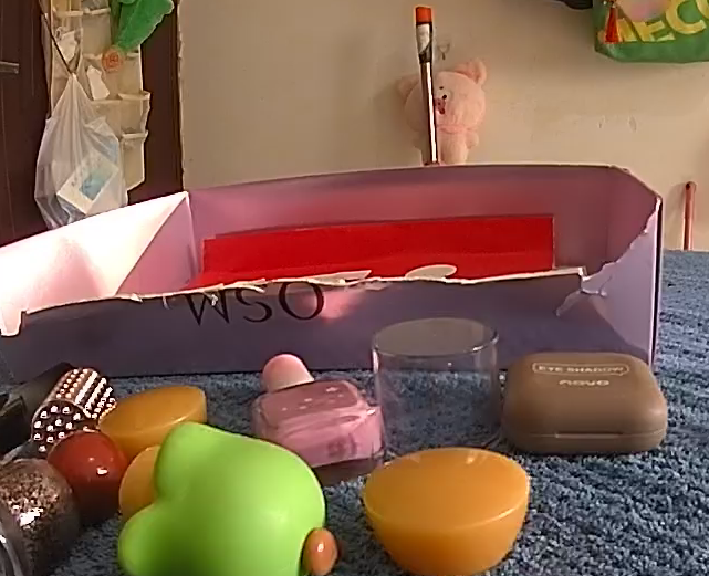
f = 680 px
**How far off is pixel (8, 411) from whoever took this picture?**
Roughly 23.6 cm.

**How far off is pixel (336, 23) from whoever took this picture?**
Roughly 153.3 cm.

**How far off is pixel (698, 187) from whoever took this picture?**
Roughly 138.3 cm.

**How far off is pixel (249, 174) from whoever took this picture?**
Roughly 167.3 cm.

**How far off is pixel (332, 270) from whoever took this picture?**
Roughly 47.6 cm.

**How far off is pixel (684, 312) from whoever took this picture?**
Roughly 31.9 cm.

